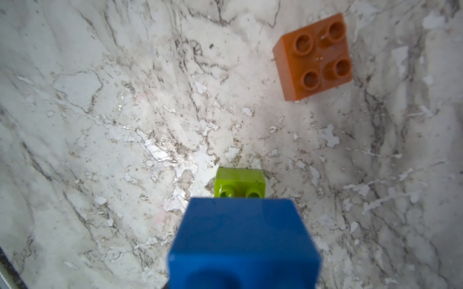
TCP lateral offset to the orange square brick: right by 3.9 cm
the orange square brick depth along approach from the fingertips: 3.2 cm
